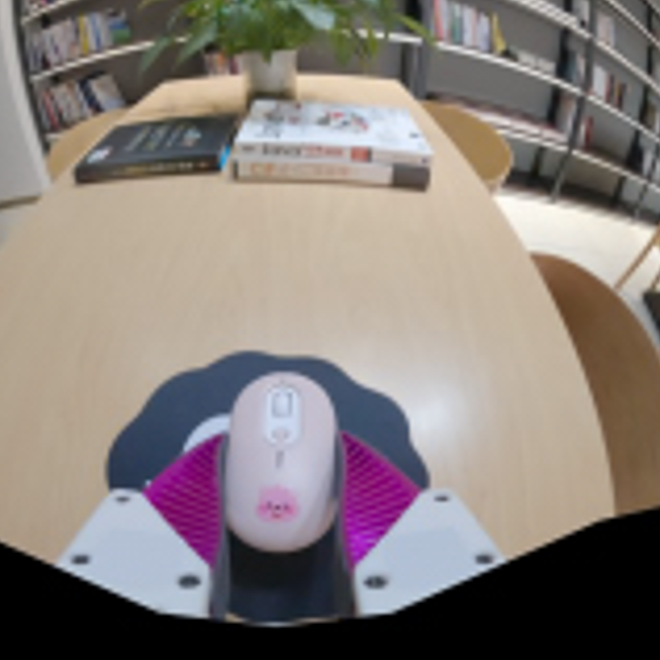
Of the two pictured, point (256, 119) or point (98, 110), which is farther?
point (98, 110)

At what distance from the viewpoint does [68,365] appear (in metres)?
0.257

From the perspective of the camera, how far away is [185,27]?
4.422ft

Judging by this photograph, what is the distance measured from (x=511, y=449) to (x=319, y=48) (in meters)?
2.072

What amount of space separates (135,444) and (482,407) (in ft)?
0.868

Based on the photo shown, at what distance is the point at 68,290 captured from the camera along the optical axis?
0.308 meters

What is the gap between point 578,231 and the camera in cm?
190.9

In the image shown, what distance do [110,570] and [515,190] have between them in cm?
255.1

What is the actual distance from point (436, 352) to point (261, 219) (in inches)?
9.52

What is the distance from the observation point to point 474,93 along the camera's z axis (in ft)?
5.869

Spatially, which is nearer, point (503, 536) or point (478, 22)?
point (503, 536)

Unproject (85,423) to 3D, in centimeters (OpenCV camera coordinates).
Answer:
(-18.4, 7.8, 22.9)

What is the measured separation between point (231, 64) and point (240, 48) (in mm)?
1318

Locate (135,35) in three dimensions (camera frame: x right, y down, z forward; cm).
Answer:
(-103.6, -165.8, 132.3)

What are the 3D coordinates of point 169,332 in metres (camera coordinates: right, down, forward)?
(-0.136, 0.004, 0.292)

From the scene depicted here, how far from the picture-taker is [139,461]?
0.218m

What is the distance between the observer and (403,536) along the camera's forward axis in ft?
0.283

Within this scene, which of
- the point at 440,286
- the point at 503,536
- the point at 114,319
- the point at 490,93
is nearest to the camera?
the point at 503,536

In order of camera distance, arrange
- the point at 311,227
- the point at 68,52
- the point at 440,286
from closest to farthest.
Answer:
the point at 440,286 < the point at 311,227 < the point at 68,52

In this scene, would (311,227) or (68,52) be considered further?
(68,52)

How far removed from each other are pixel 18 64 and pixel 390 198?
2250 mm

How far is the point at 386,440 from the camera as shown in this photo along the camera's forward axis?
24.8 cm

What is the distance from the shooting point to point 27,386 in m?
0.237
